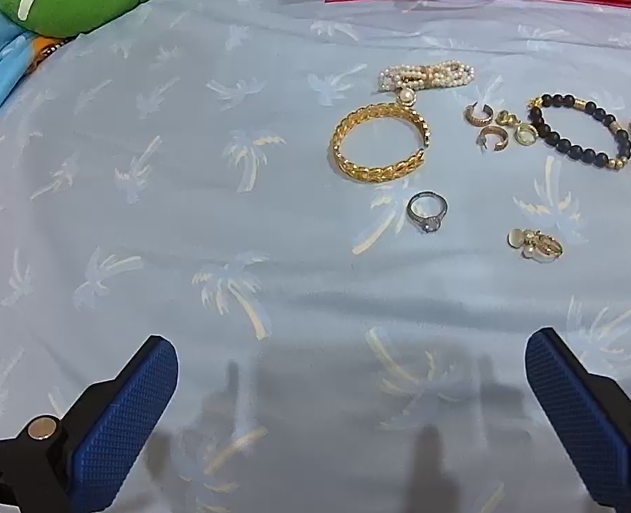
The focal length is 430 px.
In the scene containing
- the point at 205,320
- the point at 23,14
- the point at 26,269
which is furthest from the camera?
the point at 23,14

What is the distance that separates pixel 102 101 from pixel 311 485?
0.369 metres

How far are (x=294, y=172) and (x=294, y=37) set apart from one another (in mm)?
168

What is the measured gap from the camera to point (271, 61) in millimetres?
322

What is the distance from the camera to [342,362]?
181mm

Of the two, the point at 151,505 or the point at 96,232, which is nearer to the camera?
the point at 151,505

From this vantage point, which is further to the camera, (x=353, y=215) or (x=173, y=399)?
(x=353, y=215)

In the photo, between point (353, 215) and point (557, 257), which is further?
point (353, 215)

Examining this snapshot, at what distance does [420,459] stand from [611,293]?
0.377ft

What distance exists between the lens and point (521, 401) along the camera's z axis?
15.2 cm

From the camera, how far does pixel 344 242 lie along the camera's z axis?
21.3cm

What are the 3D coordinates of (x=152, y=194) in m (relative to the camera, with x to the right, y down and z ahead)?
(-0.108, -0.039, 0.264)

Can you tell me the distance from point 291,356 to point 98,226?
164 mm

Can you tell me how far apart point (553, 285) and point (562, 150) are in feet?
0.296

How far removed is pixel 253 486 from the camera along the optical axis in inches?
6.29

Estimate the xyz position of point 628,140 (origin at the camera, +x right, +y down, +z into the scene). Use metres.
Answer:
(0.189, -0.065, 0.200)

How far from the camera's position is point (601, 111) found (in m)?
0.216

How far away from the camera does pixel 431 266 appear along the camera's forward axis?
0.196 meters

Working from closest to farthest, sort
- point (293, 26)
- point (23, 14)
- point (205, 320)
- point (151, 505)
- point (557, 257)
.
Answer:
point (151, 505) < point (557, 257) < point (205, 320) < point (293, 26) < point (23, 14)

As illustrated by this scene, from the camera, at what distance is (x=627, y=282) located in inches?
6.46

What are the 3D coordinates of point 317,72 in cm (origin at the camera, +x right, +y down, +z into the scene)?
(0.0, -13.7, 30.0)

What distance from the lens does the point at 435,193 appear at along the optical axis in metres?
0.218

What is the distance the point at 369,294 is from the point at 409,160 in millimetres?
80
